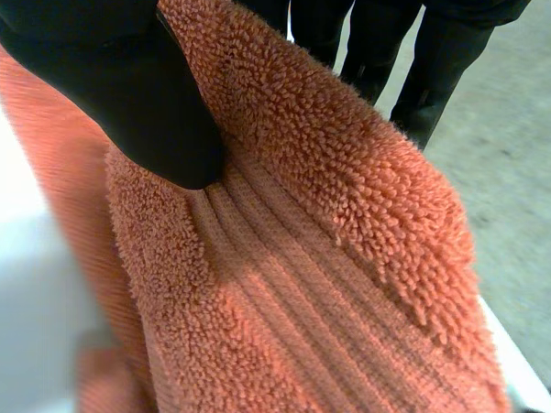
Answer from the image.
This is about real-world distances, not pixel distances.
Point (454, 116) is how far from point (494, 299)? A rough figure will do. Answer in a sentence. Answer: distance from point (494, 299) to point (454, 116) is roughly 13 in
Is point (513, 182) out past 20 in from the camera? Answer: Yes
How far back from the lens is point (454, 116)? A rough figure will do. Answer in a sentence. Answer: Point (454, 116) lies at roughly 26 in from the camera.
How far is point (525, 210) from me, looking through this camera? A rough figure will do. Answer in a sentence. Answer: Point (525, 210) appears at a camera distance of 24 in.
